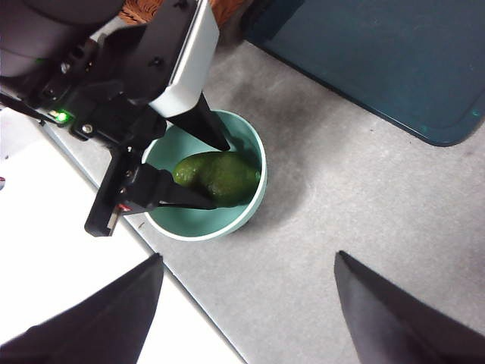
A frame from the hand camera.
How far does the dark flat tray located at (379,64) sit to either side of the jaws?
13 centimetres right.
So how far away from us is the dark flat tray located at (379,64) in this picture?
33 centimetres.
